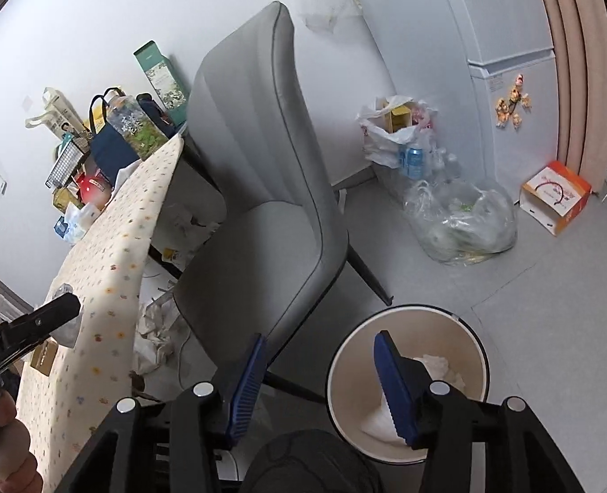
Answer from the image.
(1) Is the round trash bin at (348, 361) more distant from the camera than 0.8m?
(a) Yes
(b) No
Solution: b
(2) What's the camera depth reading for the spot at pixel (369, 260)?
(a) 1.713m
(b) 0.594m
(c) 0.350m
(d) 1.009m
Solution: d
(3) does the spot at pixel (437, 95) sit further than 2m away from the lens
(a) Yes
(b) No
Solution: b
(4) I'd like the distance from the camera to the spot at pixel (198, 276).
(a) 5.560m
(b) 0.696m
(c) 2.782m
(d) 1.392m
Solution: b
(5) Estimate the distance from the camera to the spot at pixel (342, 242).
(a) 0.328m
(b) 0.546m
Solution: b
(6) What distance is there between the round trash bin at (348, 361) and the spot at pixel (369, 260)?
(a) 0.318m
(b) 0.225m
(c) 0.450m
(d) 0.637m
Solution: d
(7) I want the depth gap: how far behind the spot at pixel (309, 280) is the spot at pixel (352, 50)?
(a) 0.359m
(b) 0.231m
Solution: a
